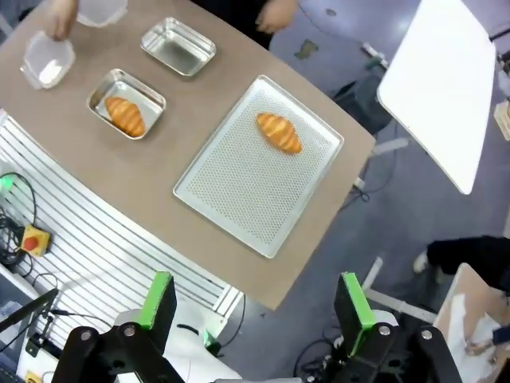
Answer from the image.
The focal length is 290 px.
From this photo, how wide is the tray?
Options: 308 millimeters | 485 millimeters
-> 308 millimeters
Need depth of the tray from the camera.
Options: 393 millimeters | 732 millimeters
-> 732 millimeters
